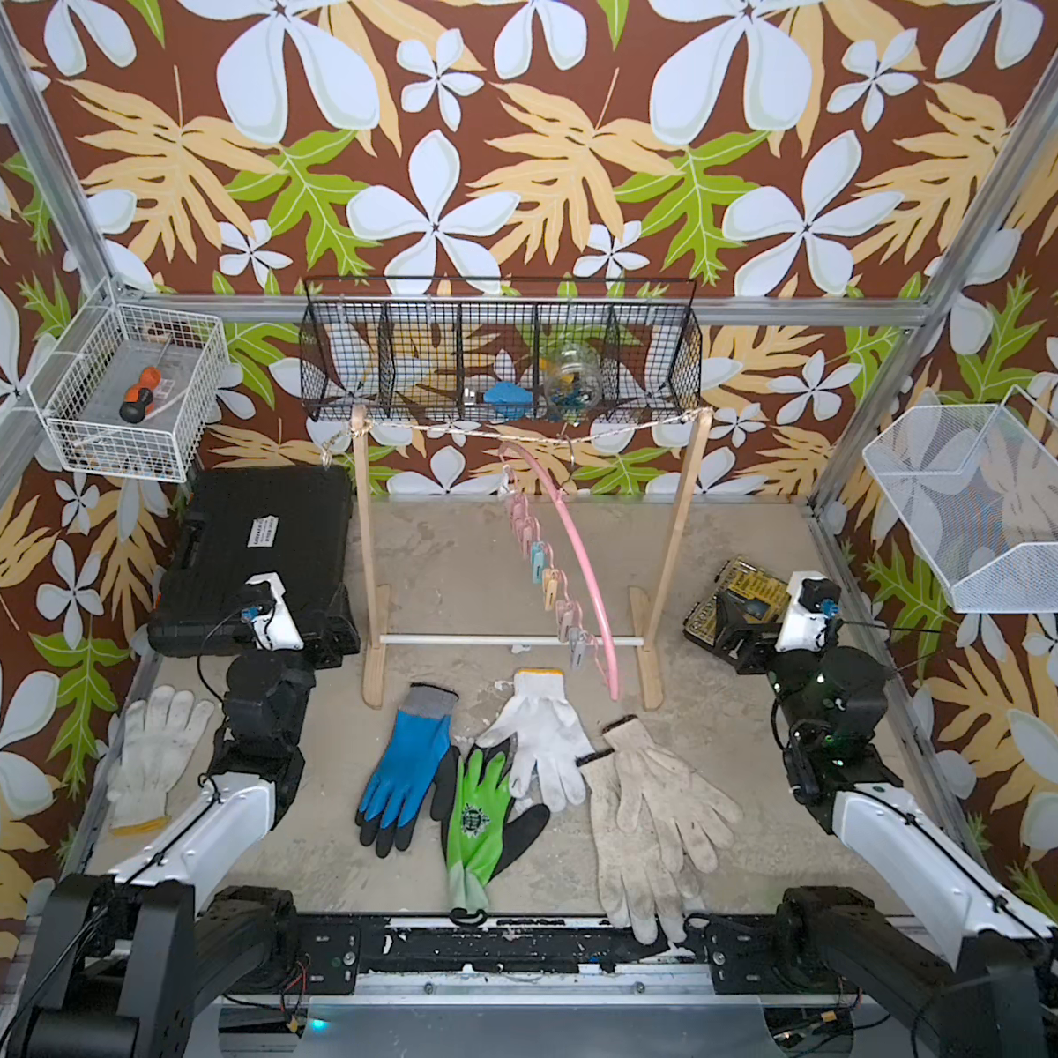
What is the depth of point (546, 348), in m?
0.984
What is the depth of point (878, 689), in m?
0.613
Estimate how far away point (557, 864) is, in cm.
83.0
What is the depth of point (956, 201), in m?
0.857
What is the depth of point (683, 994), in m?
0.747
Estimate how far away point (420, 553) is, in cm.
115.6
